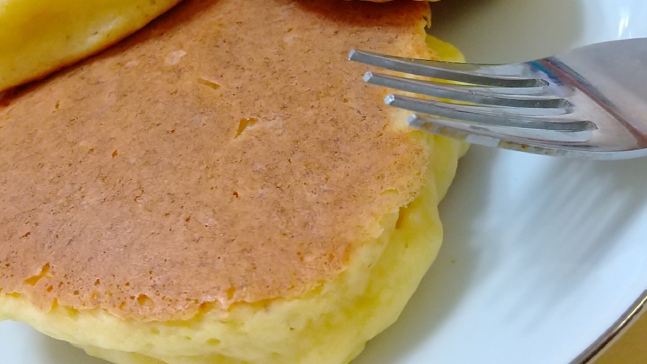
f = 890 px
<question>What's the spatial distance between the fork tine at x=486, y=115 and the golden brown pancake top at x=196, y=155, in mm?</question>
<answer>61 mm</answer>
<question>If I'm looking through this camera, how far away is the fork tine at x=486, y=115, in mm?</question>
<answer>179 mm</answer>
